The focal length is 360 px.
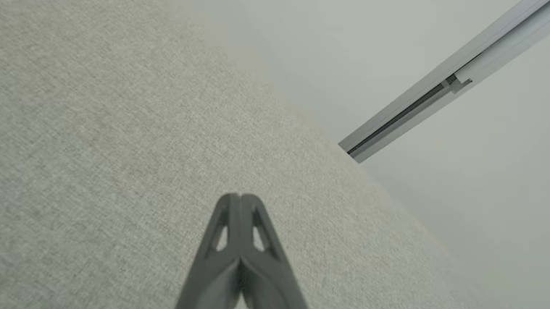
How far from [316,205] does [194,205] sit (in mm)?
120

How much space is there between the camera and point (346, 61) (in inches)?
26.46

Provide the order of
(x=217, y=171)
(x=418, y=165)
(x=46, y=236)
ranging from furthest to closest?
(x=418, y=165), (x=217, y=171), (x=46, y=236)

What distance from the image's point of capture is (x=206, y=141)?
0.800 feet

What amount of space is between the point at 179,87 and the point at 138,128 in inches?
2.71

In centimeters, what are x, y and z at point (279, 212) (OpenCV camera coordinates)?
(0.3, 4.0, 24.8)

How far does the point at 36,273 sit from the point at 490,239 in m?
0.918

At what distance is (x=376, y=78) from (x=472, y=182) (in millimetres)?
310

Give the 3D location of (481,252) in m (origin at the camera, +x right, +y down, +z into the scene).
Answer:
(0.483, 0.228, 0.840)

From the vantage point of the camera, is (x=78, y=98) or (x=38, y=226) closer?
(x=38, y=226)

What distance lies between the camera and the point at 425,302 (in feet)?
1.034

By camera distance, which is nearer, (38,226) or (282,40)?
(38,226)

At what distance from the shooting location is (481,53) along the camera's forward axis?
642 mm

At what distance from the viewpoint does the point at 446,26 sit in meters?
0.620

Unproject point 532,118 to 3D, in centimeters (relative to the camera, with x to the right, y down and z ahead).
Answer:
(47.1, -6.6, 67.7)

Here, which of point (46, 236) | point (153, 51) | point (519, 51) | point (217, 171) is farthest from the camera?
point (519, 51)

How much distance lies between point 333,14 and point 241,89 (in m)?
0.368

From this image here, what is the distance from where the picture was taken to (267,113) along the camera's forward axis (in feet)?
1.131

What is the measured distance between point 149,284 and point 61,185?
0.194ft

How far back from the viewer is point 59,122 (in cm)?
17.2

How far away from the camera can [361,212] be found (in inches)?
13.48

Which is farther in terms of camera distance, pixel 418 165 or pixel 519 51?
pixel 418 165

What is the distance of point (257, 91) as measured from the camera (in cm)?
36.6
